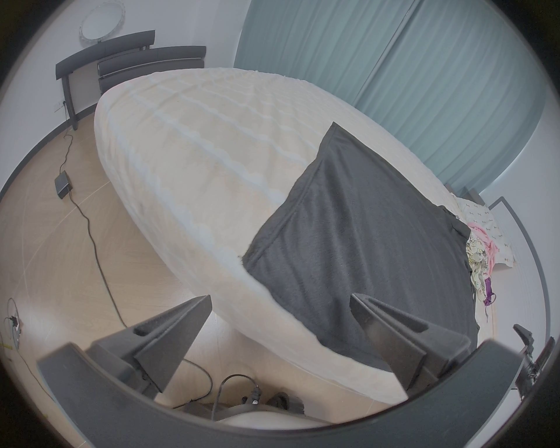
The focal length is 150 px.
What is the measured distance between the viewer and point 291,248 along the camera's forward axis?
12.4cm

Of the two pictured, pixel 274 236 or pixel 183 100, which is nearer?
pixel 274 236

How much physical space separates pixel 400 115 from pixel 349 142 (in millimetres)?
1444

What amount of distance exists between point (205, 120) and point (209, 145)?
0.07 meters

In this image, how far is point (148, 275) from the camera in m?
0.39

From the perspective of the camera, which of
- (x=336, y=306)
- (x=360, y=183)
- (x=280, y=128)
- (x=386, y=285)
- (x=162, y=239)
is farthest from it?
(x=280, y=128)

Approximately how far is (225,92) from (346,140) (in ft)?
1.04

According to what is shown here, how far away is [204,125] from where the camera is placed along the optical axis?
0.601 feet

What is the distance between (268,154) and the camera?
0.609 feet

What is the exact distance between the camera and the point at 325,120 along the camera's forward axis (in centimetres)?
36.6

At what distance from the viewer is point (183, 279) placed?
8.14 inches

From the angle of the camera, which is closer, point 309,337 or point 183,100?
point 309,337

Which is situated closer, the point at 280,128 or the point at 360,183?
the point at 360,183

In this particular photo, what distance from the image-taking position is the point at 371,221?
0.549ft

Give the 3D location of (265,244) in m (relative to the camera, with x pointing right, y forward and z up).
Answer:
(-0.011, 0.121, -0.016)

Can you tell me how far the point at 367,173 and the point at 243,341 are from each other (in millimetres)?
559

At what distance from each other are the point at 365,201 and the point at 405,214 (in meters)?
0.12

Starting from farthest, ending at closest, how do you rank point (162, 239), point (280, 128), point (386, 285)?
point (280, 128)
point (162, 239)
point (386, 285)

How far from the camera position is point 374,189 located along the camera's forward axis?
8.61 inches

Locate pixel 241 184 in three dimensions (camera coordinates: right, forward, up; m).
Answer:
(-0.037, 0.146, 0.039)

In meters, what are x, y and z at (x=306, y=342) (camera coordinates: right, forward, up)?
(0.025, 0.114, -0.107)

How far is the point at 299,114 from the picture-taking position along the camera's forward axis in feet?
1.05

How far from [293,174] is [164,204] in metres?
0.14
